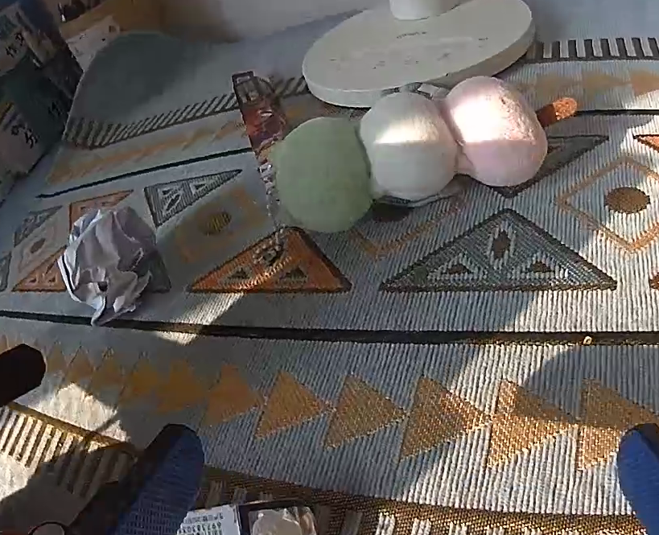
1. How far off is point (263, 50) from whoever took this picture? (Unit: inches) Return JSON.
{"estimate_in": 16.3}
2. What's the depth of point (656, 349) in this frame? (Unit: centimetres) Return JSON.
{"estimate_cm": 12.7}
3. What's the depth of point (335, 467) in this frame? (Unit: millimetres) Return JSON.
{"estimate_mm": 146}
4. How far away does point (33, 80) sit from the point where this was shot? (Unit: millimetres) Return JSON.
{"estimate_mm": 486}
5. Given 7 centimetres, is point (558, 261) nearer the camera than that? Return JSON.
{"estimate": false}
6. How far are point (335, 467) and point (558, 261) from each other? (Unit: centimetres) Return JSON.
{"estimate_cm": 10.4}
